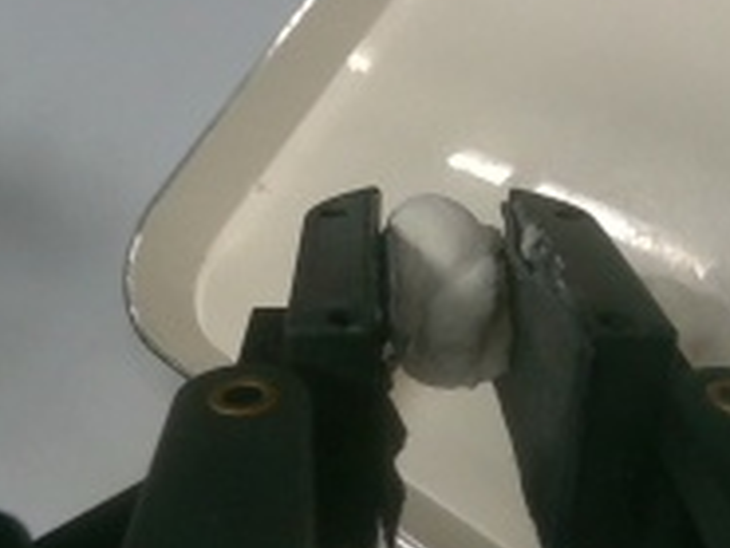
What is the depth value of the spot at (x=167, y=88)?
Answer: approx. 24.6 centimeters
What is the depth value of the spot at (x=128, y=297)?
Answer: approx. 19.0 centimeters
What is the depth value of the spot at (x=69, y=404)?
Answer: approx. 20.9 centimeters
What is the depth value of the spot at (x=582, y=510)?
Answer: approx. 8.0 centimeters
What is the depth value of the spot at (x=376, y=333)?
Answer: approx. 7.8 centimeters
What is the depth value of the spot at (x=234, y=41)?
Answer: approx. 24.4 centimeters
